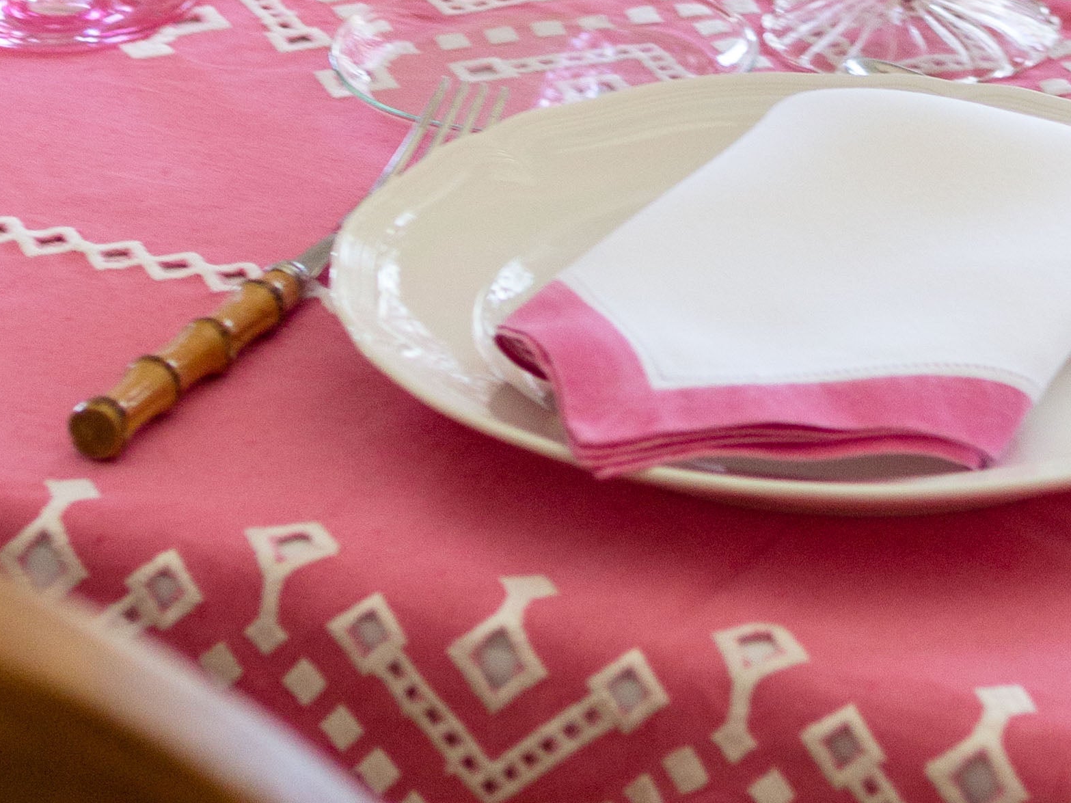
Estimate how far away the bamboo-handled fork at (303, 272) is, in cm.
201.0
